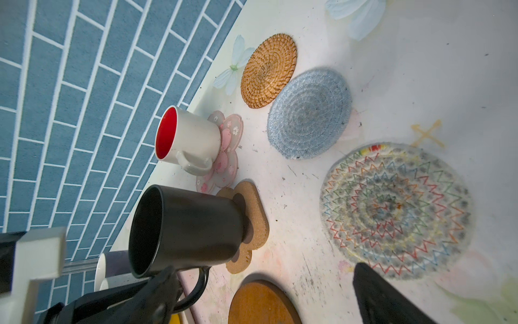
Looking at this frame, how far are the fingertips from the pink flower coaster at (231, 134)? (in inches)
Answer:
About 9.8 inches.
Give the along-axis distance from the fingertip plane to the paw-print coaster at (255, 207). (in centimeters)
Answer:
About 13.5 centimeters.
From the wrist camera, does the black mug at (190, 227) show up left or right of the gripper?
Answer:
Left.
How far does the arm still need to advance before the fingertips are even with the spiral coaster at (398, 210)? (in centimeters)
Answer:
About 5.4 centimeters.
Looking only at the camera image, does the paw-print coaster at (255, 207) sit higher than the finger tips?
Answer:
Yes.
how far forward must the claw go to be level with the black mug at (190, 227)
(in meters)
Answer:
About 0.070 meters.
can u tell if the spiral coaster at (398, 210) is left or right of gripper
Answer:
Right.
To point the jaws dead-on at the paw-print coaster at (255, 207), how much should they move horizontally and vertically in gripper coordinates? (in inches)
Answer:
0.4 inches to the left, 2.6 inches down.
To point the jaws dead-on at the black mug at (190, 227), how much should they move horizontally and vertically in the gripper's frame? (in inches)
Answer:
2.7 inches to the left, 1.5 inches down.
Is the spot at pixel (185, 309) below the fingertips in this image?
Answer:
Yes.
